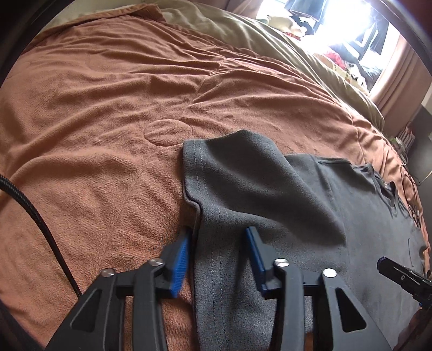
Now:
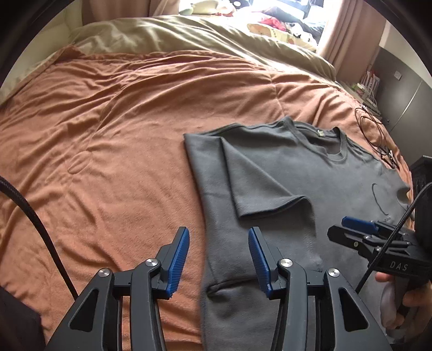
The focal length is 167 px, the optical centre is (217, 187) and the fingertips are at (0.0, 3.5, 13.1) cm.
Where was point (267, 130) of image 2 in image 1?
[362, 173]
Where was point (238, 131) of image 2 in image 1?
[348, 167]
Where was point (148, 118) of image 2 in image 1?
[264, 116]
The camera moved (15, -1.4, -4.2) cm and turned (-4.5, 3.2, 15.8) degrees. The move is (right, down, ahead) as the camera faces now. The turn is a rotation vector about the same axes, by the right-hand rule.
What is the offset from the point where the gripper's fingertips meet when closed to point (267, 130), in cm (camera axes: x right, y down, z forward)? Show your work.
Match in image 1: (362, 173)
Lens distortion: too large to triangulate
Estimated depth ≈ 27.2 cm
Right of the camera ≈ 8.9 cm
Down from the camera ≈ -9.9 cm
From the fingertips = (right, down, depth) - fingertips = (8.9, -9.9, 27.2) - (0.0, 3.5, 13.1) = (8.9, -13.4, 14.1) cm
Is that point where the fingertips would close? no
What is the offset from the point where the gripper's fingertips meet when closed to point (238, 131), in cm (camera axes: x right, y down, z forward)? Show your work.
Match in image 1: (348, 167)
Lens distortion: too large to triangulate
Estimated depth ≈ 25.9 cm
Right of the camera ≈ 3.5 cm
Down from the camera ≈ -9.2 cm
From the fingertips = (right, down, depth) - fingertips = (3.5, -9.2, 25.9) - (0.0, 3.5, 13.1) = (3.5, -12.7, 12.8) cm
Is that point where the fingertips would close? no
